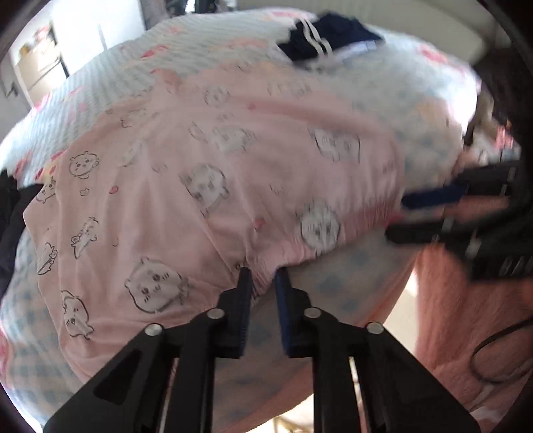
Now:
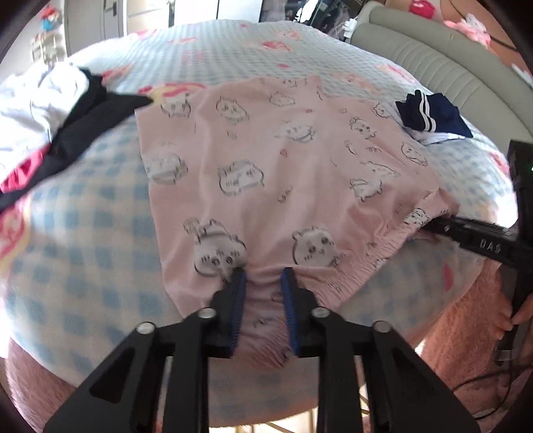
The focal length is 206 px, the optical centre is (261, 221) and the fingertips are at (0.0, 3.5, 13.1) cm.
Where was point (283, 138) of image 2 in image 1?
[116, 171]
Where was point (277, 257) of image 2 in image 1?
[122, 310]
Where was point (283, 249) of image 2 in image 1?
[124, 299]
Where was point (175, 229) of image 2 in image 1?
[58, 309]
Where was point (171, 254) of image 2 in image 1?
[59, 330]
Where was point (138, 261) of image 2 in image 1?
[53, 340]
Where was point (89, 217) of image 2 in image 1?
[24, 319]
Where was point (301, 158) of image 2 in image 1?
[129, 185]
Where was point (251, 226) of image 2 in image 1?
[94, 287]
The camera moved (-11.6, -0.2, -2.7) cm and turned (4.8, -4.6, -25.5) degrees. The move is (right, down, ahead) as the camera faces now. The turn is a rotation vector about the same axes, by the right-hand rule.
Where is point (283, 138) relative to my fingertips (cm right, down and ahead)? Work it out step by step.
Match in image 1: (116, 171)
Lens distortion: too large to triangulate
Estimated depth ≈ 19.7 cm
Right of the camera ≈ 2.2 cm
Down from the camera ≈ -8.4 cm
From the fingertips = (right, down, depth) - fingertips = (2.2, -8.4, 19.7) - (0.0, 3.5, 13.1) = (2.2, -11.9, 6.6) cm
Is that point where the fingertips would close? no
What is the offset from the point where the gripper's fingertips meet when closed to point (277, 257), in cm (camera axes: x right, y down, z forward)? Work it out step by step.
Match in image 1: (122, 310)
Lens distortion: too large to triangulate
Estimated depth ≈ 13.0 cm
Right of the camera = (x - centre x) × depth / focal length = (277 - 261) × 13.0 / 206 = 1.0 cm
Down from the camera = (y - centre y) × depth / focal length = (257 - 221) × 13.0 / 206 = 2.3 cm
From the fingertips = (right, down, depth) - fingertips = (1.0, 2.3, 13.0) - (0.0, 3.5, 13.1) = (1.0, -1.2, -0.1) cm
Is that point where the fingertips would close? maybe
